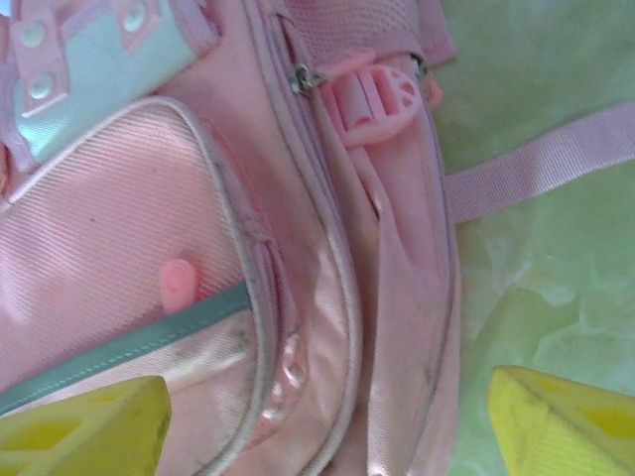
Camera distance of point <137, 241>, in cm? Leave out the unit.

15.4

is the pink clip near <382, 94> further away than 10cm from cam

yep

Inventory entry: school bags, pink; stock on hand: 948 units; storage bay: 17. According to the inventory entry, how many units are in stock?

948 units

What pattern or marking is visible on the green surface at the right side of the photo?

The green surface has a cloudy, marble-like pattern with paler patches.

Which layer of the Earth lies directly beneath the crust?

The mantle lies directly beneath the Earth's crust.

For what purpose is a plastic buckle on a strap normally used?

Fastening or adjusting the strap

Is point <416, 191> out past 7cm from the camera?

yep

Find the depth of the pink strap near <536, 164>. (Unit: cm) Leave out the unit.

18.8

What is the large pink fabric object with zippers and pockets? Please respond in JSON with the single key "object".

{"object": "backpack"}

